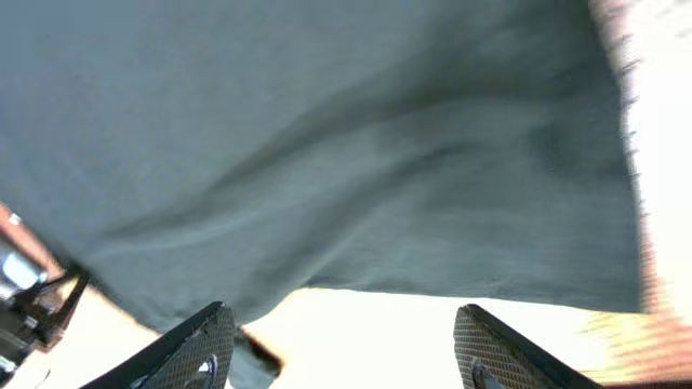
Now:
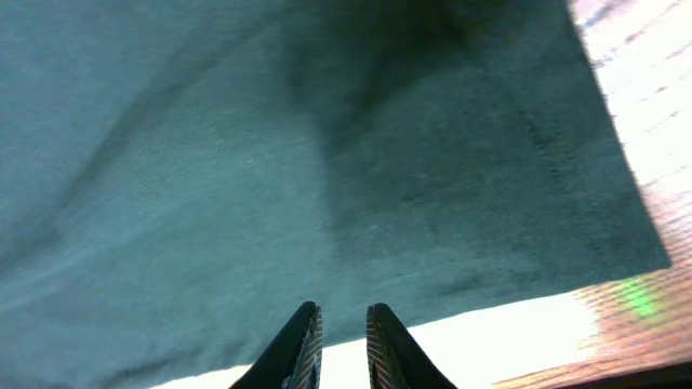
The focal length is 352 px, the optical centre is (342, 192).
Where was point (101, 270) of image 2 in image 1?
[226, 250]
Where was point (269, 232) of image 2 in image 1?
[335, 240]
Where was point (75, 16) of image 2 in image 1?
[242, 113]
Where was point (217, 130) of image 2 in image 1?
[310, 177]
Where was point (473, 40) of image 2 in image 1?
[457, 146]
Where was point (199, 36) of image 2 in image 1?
[305, 129]
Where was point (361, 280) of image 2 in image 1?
[394, 280]
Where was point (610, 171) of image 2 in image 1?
[554, 229]
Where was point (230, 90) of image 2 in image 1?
[319, 157]
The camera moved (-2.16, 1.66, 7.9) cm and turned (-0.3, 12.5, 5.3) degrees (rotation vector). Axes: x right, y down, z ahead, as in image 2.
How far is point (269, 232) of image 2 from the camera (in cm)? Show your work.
Match in image 1: (335, 240)
Lens distortion: small
Without the rotation = (335, 240) rotated by (0.3, -12.5, -5.3) degrees = (261, 243)
Parallax in y = 243 - 232 = 11 px
Pixels from centre = 243 - 192 = 51 px
Depth = (focal length · move down - pixels from centre · move ahead) / parallax = (352 · 1.66 - 51 · 7.9) / 11 = (584.32 - 402.9) / 11 = 181.42 / 11 = 16.5 cm
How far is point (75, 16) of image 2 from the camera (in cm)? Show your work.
Match in image 1: (242, 113)
Lens distortion: small
Without the rotation = (242, 113) rotated by (0.3, -12.5, -5.3) degrees = (144, 118)
Parallax in y = 118 - 16 = 102 px
Pixels from centre = 118 - 192 = -74 px
Depth = (focal length · move down - pixels from centre · move ahead) / parallax = (352 · 1.66 - (-74) · 7.9) / 102 = (584.32 - (-584.6)) / 102 = 1168.92 / 102 = 11.5 cm
